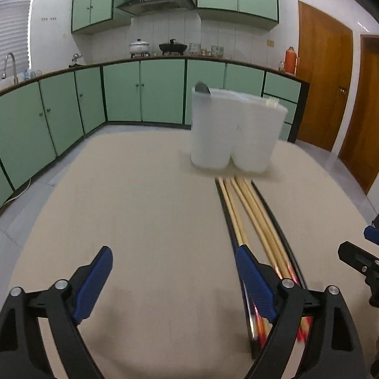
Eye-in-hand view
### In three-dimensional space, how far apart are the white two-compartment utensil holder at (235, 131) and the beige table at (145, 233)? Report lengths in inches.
7.6in

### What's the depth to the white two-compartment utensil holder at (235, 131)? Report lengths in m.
0.256m

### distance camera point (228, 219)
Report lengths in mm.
210mm

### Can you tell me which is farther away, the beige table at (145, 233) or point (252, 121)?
point (252, 121)

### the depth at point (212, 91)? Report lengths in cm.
26.3cm

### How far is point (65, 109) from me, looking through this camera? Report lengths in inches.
45.1in

